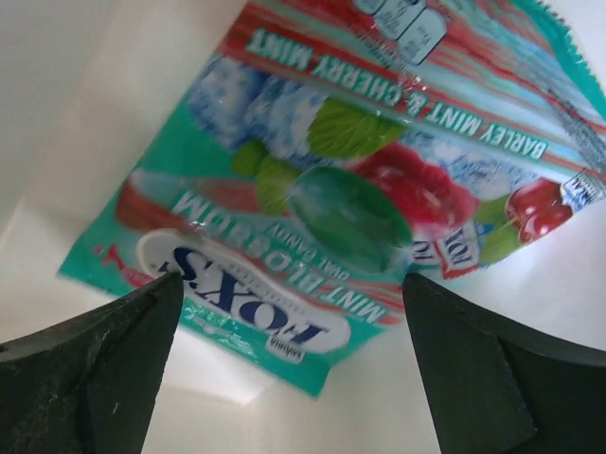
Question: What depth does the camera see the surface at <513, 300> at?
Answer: approximately 160mm

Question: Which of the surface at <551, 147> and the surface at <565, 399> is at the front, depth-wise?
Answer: the surface at <565, 399>

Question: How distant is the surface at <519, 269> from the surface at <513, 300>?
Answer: approximately 14mm

